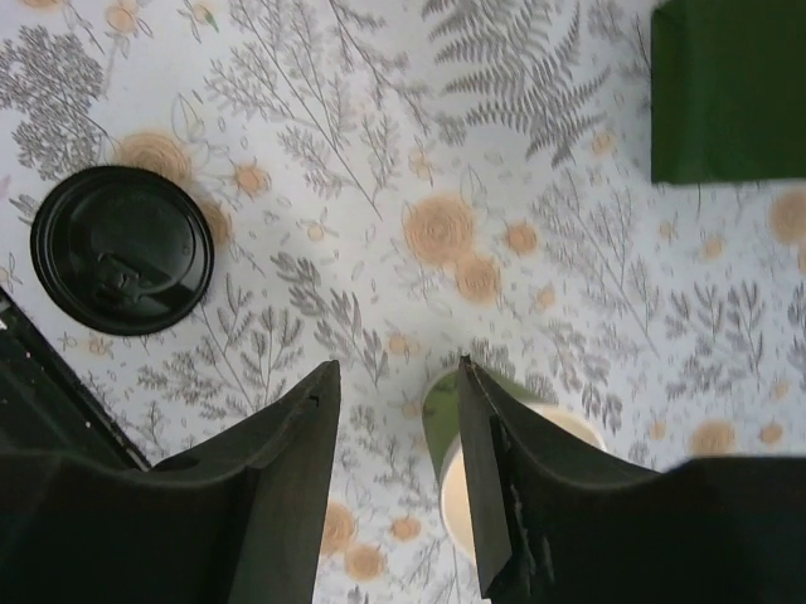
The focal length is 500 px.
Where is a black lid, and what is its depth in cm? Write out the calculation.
Position in the image: (121, 242)
Endpoints: (85, 324), (159, 176)
Size in pixels = √((159 − 85)² + (324 − 176)²) = 165 px
Actual size ≈ 9.1 cm
Depth = focal length × actual size / size in pixels = 500 × 9.1 / 165 = 27.6 cm
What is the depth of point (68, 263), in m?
0.269
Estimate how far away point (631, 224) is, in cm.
33.7
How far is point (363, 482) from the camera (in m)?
0.343
